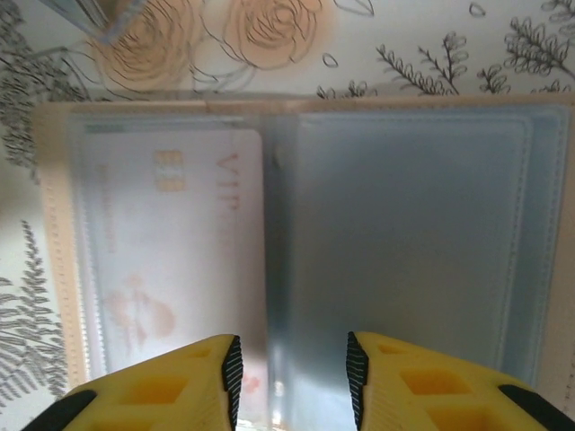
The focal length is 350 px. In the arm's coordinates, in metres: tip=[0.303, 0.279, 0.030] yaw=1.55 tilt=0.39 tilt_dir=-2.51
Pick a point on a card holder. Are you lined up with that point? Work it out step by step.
Card holder: at (411, 224)
Going straight down, the gripper lands at: (300, 336)
Offset right in the picture ≈ 0.029 m
Offset up in the picture ≈ 0.033 m
Picture right, in the arm's axes = (cos(yaw), sin(yaw)) = (cos(1.55), sin(1.55)) = (0.021, 1.000)
Picture up, in the arm's axes = (-sin(yaw), cos(yaw)) = (-1.000, 0.021)
Move = offset right · picture right + offset up · picture up = 0.029 · (0.021, 1.000) + 0.033 · (-1.000, 0.021) = (-0.032, 0.030) m
Goal = tip + move = (0.303, 0.279) + (-0.032, 0.030) = (0.271, 0.309) m
Distance to move = √((-0.032)² + 0.030²) = 0.044 m
Lined up (within 0.02 m)? 0.044 ≥ 0.02, so no
